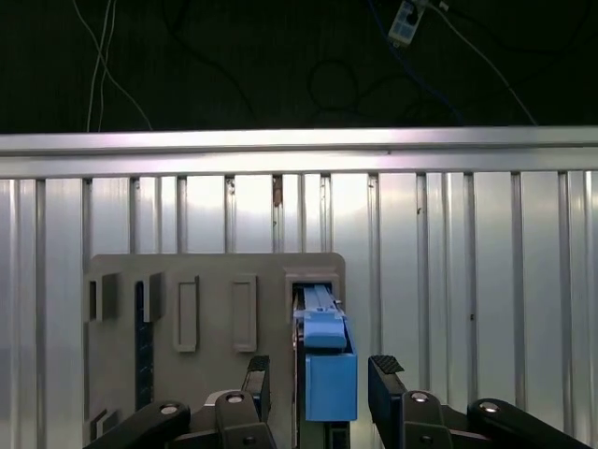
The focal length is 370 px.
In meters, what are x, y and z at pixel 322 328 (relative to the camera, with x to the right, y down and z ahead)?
(0.010, 0.039, 0.146)

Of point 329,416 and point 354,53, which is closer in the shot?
point 329,416

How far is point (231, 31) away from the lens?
3.747ft

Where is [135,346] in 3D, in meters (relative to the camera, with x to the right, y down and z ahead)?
(-0.118, 0.086, 0.270)

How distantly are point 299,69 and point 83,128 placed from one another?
0.695m

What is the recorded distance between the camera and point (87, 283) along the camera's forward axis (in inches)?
10.82

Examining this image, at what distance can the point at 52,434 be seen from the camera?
30.3 centimetres

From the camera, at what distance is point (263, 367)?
0.464 feet

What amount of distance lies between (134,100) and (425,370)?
3.805 ft

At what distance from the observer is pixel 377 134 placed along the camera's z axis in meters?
0.306

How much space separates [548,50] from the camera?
1.133 meters

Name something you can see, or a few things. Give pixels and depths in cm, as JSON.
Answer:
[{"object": "holder", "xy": [206, 280], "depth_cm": 29.6}, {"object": "disk", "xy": [330, 374], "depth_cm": 14.6}]

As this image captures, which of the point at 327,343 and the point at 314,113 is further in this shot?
the point at 314,113

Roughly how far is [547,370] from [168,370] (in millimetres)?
308

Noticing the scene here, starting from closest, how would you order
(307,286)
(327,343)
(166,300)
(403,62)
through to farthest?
(327,343)
(307,286)
(166,300)
(403,62)

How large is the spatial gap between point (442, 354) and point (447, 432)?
0.740ft

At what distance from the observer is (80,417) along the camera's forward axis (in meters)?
0.303

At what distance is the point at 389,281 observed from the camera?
0.305 metres
